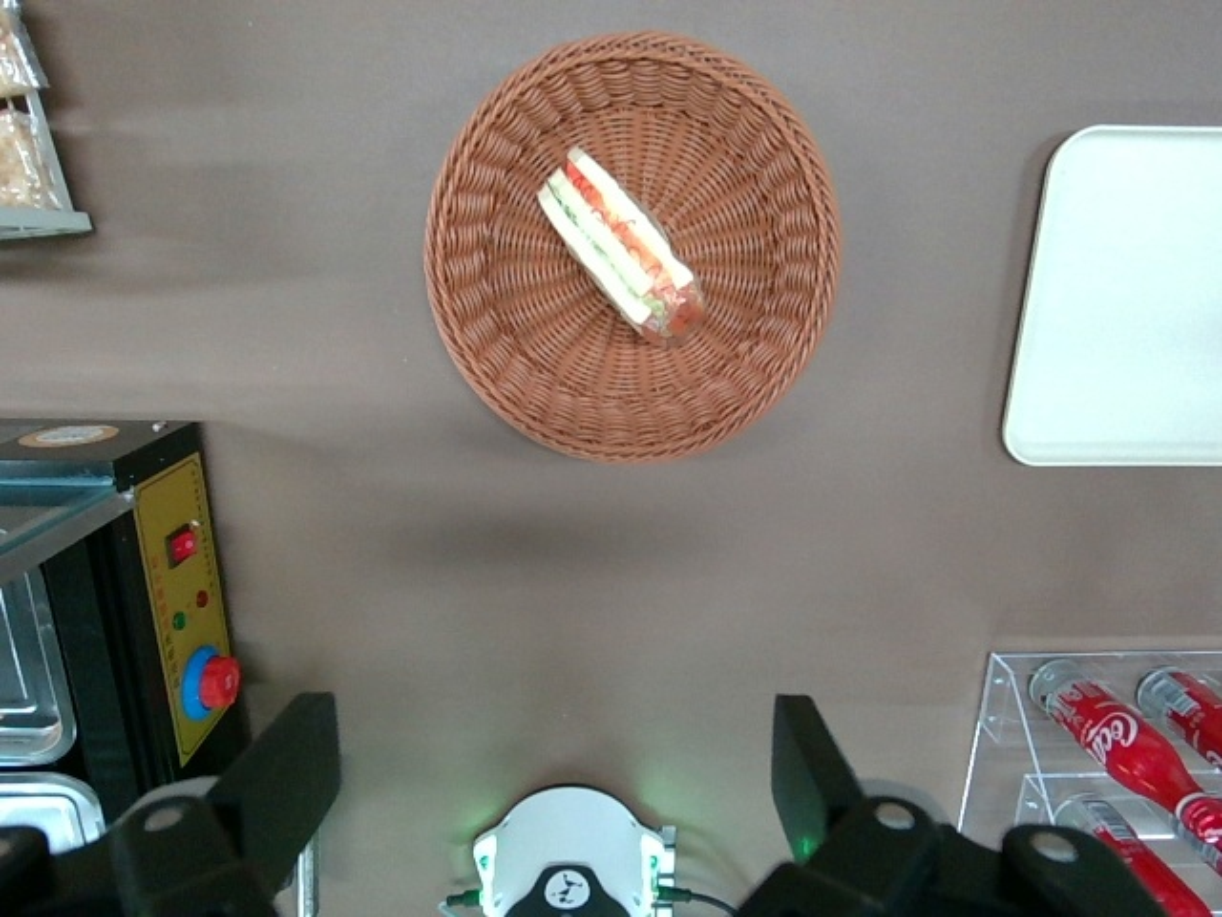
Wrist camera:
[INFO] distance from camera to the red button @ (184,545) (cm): 57.1
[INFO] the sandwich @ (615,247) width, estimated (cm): 5.2
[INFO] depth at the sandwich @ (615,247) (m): 0.475
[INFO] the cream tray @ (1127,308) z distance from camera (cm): 59.9
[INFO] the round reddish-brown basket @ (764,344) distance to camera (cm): 56.7
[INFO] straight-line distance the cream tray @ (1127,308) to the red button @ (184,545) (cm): 77.5
